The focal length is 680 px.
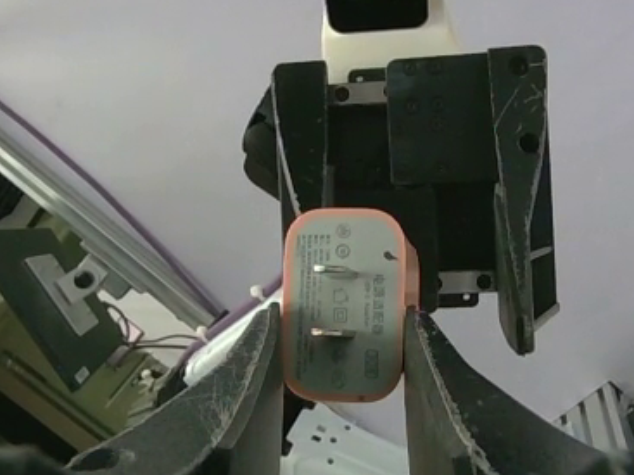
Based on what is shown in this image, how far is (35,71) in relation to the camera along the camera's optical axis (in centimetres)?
81.8

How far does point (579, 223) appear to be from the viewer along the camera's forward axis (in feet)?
2.45

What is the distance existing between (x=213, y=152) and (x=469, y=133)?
23.07 inches

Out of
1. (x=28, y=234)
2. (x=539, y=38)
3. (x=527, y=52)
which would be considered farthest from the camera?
(x=28, y=234)

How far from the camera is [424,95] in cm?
26.1

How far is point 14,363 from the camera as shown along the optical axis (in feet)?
17.57

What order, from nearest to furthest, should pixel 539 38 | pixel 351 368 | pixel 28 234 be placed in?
pixel 351 368
pixel 539 38
pixel 28 234

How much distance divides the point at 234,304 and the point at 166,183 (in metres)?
0.18

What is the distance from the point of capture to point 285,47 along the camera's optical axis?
2.427 feet

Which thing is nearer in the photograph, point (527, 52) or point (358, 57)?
point (527, 52)

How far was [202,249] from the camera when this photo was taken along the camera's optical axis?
0.87m

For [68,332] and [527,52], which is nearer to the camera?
[527,52]

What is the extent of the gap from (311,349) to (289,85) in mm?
140

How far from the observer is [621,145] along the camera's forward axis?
702mm

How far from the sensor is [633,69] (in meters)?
0.67

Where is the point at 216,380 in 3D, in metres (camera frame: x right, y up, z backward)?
(-0.015, -0.021, -0.103)

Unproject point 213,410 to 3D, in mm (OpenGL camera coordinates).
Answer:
(-14, -23, -91)

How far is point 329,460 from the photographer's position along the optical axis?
1.831 feet

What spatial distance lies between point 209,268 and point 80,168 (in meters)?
0.20

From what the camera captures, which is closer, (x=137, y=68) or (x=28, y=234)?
(x=137, y=68)

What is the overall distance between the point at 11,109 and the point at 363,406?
1.925 ft

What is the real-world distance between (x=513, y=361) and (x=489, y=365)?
1.20 inches

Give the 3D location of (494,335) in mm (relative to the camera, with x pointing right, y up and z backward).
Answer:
(221, -122, -828)
